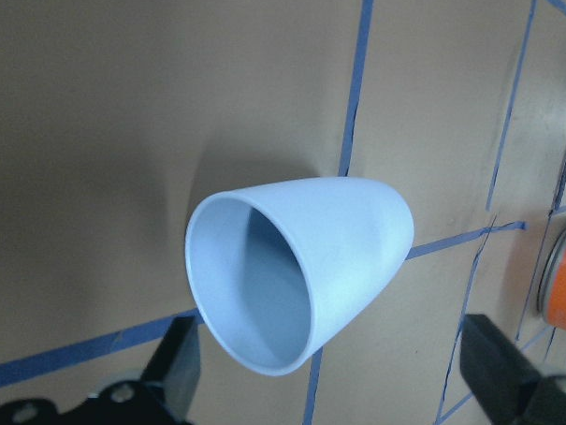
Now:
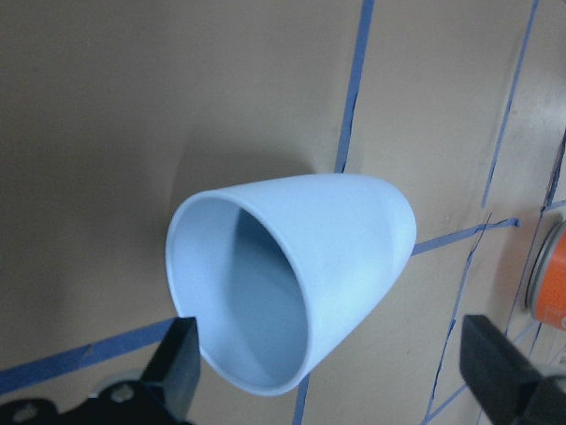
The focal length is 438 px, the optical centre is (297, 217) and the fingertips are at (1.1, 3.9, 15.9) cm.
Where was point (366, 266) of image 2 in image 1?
[366, 259]
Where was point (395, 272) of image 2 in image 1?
[393, 267]
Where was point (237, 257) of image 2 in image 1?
[248, 253]
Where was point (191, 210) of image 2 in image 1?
[207, 210]
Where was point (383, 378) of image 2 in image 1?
[391, 377]
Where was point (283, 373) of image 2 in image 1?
[289, 355]
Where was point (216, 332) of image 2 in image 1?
[230, 321]
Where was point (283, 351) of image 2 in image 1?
[290, 334]
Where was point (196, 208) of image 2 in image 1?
[212, 208]
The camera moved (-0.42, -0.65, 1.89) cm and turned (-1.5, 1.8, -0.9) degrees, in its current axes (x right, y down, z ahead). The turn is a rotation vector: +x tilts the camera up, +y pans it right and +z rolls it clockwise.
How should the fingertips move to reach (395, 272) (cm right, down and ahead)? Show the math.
Match in image 1: (393, 267)
Lens distortion: small
With the camera's turn undone = (393, 267) rotated by (1.5, -1.8, 0.9) degrees = (378, 257)
Shift in x = 378 - 395 = -17 px
Pixels from centre = 378 - 297 = 81 px
Depth = (focal length × move right - pixels from centre × move ahead) / shift = (438 × (-0.42) - 81 × 1.89) / (-17) = (-183.96 - 153.09) / (-17) = -337.05 / (-17) = 19.8 cm
Right of the camera = (x - centre x) × depth / focal length = (395 - 297) × 19.8 / 438 = 4.4 cm
Down from the camera = (y - centre y) × depth / focal length = (272 - 217) × 19.8 / 438 = 2.5 cm
From the fingertips = (right, down, depth) - fingertips = (4.4, 2.5, 19.8) - (1.1, 3.9, 15.9) = (3.3, -1.4, 3.9) cm
Would the fingertips close on that exact spot? no
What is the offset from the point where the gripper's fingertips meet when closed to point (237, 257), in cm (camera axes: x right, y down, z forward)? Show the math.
Match in image 1: (248, 253)
Lens distortion: small, but the point shifts too little to triangulate reliably
Depth by eye ≈ 20.3 cm
Right of the camera = (x - centre x) × depth / focal length = (237 - 297) × 20.3 / 438 = -2.8 cm
Down from the camera = (y - centre y) × depth / focal length = (257 - 217) × 20.3 / 438 = 1.9 cm
From the fingertips = (right, down, depth) - fingertips = (-2.8, 1.9, 20.3) - (1.1, 3.9, 15.9) = (-3.9, -2.0, 4.4) cm
Would the fingertips close on that exact spot? no
